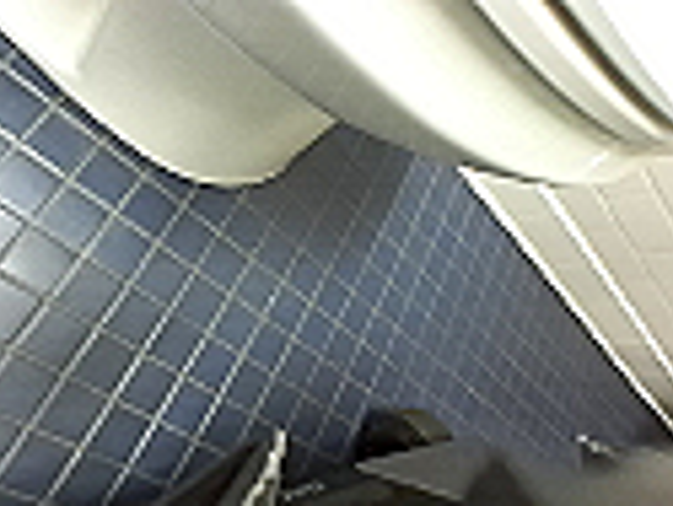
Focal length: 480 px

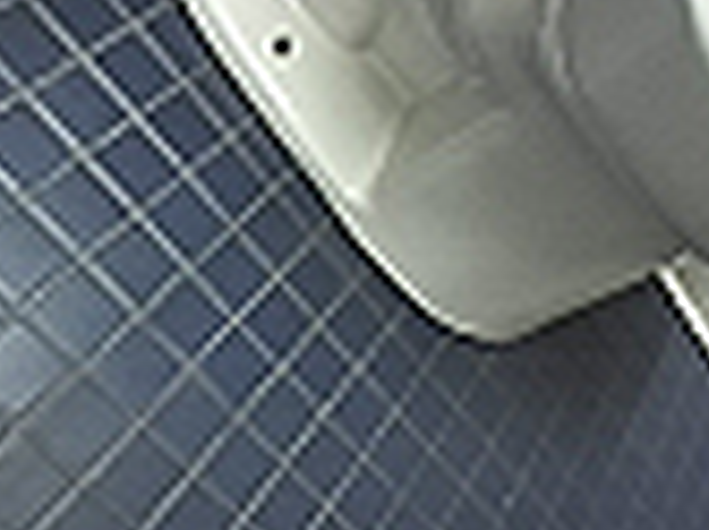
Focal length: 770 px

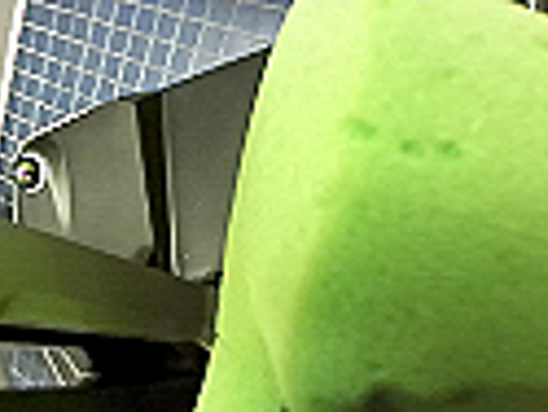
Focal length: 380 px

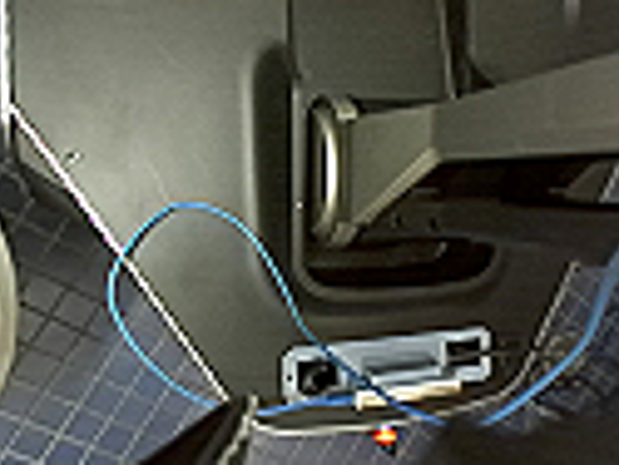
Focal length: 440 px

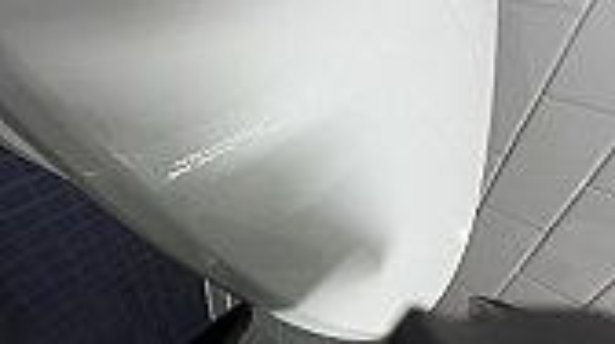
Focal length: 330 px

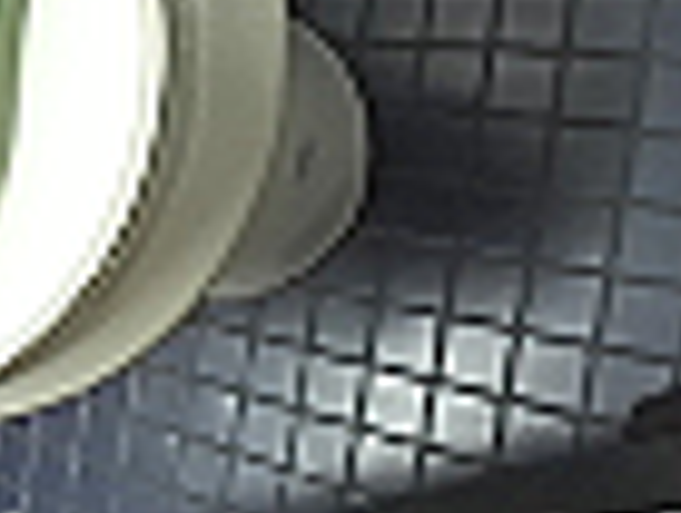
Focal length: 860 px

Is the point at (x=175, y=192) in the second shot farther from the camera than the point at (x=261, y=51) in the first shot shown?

yes

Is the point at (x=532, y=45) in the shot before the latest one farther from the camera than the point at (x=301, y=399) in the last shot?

no

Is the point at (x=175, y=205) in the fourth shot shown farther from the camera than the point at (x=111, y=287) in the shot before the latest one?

no

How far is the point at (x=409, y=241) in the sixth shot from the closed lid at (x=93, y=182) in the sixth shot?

44.7 centimeters

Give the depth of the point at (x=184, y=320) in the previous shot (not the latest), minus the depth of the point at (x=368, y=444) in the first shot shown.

45.7 centimeters

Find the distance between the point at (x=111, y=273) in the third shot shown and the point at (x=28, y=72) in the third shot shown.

90.0 centimeters

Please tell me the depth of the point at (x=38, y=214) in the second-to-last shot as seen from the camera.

59.9 centimeters

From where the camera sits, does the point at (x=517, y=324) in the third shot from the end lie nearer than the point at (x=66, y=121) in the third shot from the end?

no

